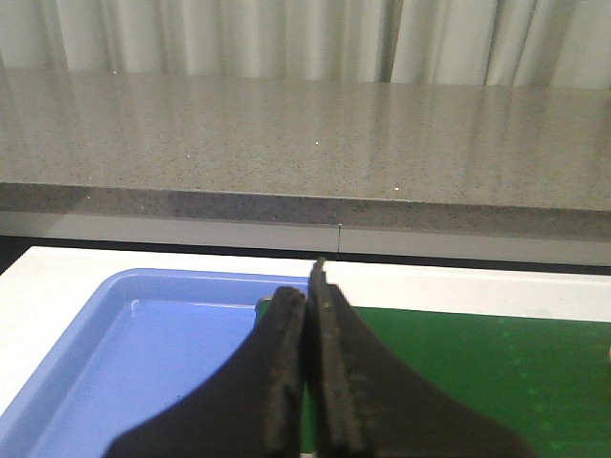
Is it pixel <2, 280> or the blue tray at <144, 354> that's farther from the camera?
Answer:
pixel <2, 280>
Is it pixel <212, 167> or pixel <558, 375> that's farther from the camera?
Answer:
pixel <212, 167>
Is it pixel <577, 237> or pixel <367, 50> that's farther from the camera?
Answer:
pixel <367, 50>
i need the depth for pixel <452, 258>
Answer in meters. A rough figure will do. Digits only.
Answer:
0.61
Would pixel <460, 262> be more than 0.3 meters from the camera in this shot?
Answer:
Yes.
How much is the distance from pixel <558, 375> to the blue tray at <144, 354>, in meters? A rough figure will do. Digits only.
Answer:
0.36
